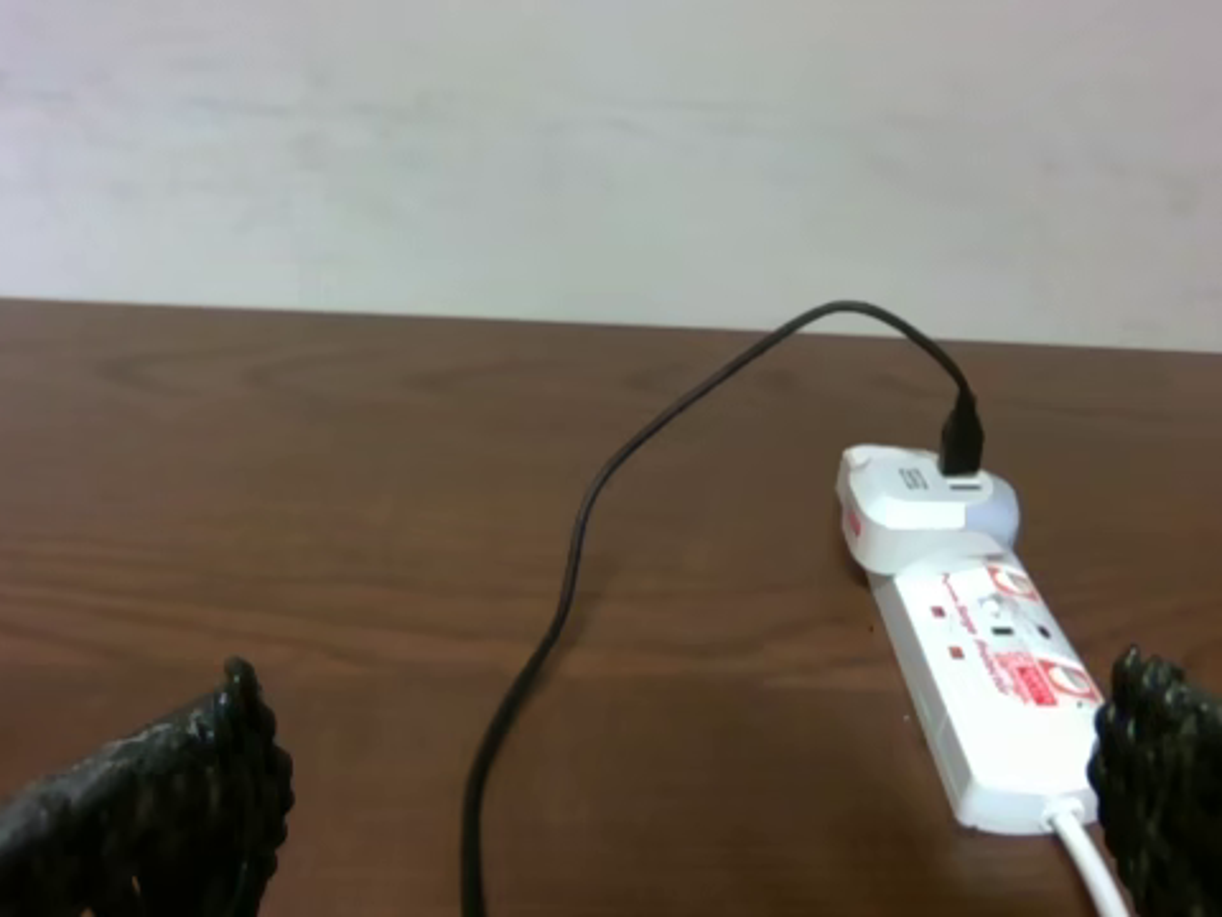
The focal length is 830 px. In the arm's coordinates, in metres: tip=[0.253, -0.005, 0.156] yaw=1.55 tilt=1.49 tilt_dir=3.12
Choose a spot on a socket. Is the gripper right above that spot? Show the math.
Socket: at (989, 668)
Going straight down, the gripper lands: below the image
Gap right in the image: about 0.116 m
Gap up in the image: about 0.152 m
Image right, in the arm's axes = (cos(yaw), sin(yaw)) = (cos(1.55), sin(1.55)) = (0.021, 1.000)
Image up, in the arm's axes = (-sin(yaw), cos(yaw)) = (-1.000, 0.021)
Move = gap right * image right + gap up * image up = 0.116 * (0.021, 1.000) + 0.152 * (-1.000, 0.021) = (-0.150, 0.119) m
Goal = tip + move = (0.253, -0.005) + (-0.150, 0.119) = (0.103, 0.114) m
Distance to move = sqrt((-0.150)^2 + 0.119^2) = 0.191 m
Lined up (within 0.02 m)? 0.191 >= 0.02, so no
